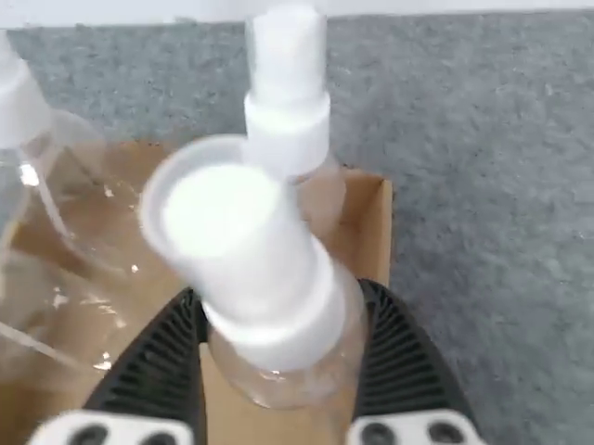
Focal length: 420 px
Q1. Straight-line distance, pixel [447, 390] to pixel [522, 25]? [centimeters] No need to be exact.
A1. That's roughly 33 centimeters.

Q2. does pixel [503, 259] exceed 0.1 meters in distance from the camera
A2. yes

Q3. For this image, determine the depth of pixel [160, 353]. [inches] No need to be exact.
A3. It's roughly 4 inches from the lens.

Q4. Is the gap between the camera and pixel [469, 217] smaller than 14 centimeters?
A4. no

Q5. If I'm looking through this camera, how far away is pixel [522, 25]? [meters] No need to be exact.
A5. Estimated at 0.32 meters.

